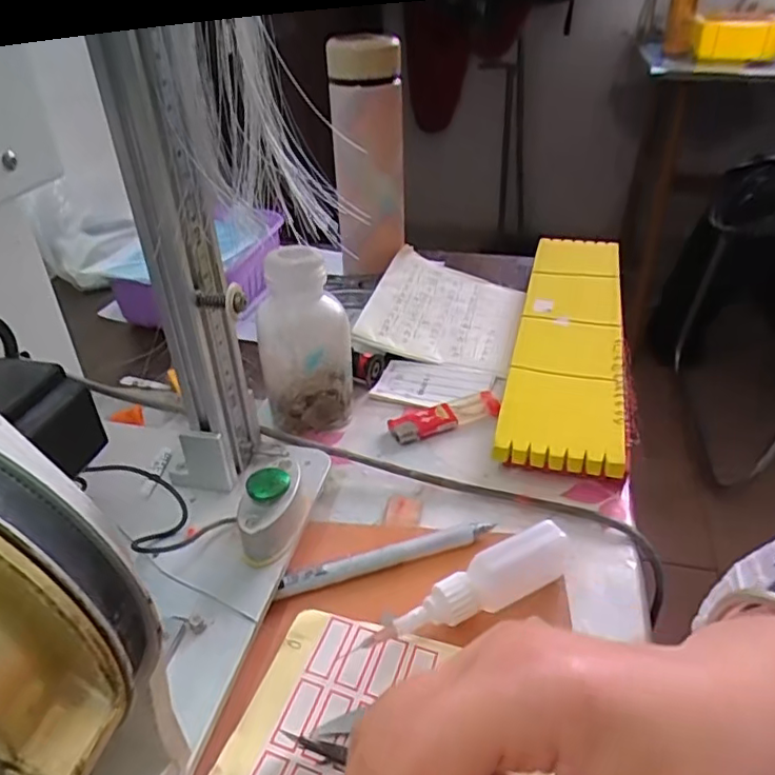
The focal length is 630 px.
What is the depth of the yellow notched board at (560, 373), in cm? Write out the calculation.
Endpoints: (591, 241), (560, 472)
Physical size ~ 18.7 cm
Size in the image = sqrt((591 - 560)**2 + (472 - 241)**2) = 233 px
Distance from the camera = focal length * physical size / size in the image = 630 * 18.7 / 233 = 50.6 cm
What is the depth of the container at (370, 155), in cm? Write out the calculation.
Endpoints: (362, 34), (371, 275)
Physical size ~ 21.0 cm
Size in the image = sqrt((371 - 362)**2 + (275 - 34)**2) = 241 px
Distance from the camera = focal length * physical size / size in the image = 630 * 21.0 / 241 = 54.9 cm
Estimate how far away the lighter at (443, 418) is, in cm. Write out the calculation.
Endpoints: (389, 432), (500, 400)
Physical size ~ 8.3 cm
Size in the image = sqrt((500 - 389)**2 + (432 - 400)**2) = 116 px
Distance from the camera = focal length * physical size / size in the image = 630 * 8.3 / 116 = 45.1 cm
